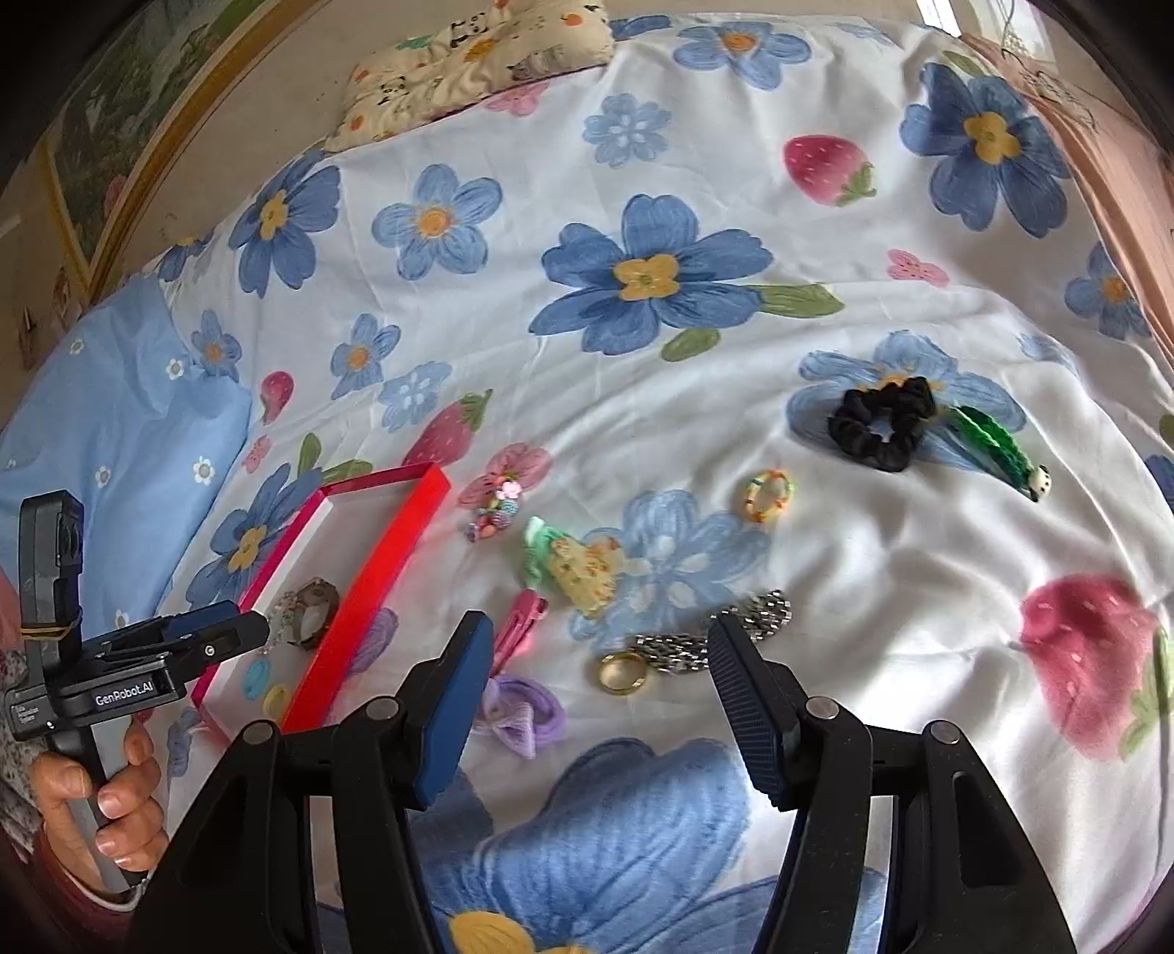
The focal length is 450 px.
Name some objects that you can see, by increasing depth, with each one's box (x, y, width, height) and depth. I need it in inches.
purple bow hair tie: [472, 675, 94, 85]; 6.9 in
silver chain bracelet: [630, 589, 162, 85]; 7.7 in
gold ring: [597, 650, 51, 46]; 8.3 in
black scrunchie: [828, 377, 108, 96]; 8.3 in
pink hair clip: [491, 589, 58, 87]; 9.3 in
colorful beaded hair tie: [743, 469, 50, 53]; 9.4 in
colorful beaded hair tie: [465, 478, 57, 64]; 12.2 in
red box: [192, 463, 258, 276]; 15.2 in

